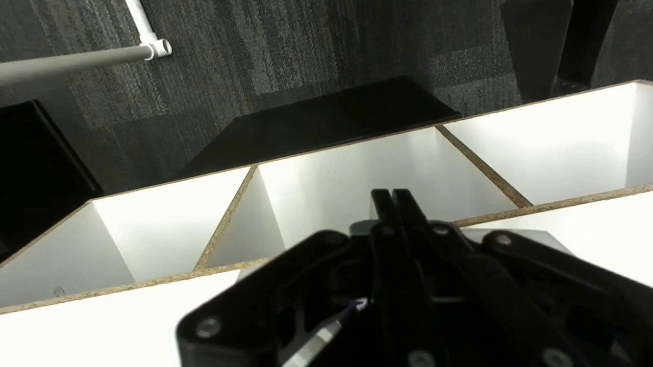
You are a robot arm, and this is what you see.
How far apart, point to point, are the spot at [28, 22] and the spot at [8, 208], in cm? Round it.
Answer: 50 cm.
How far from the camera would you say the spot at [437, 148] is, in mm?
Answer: 583 mm.
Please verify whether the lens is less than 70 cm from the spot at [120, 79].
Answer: No.
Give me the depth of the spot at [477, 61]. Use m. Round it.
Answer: 1.01 m.
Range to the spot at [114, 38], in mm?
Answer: 1000 mm.
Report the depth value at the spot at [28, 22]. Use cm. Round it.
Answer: 99 cm.
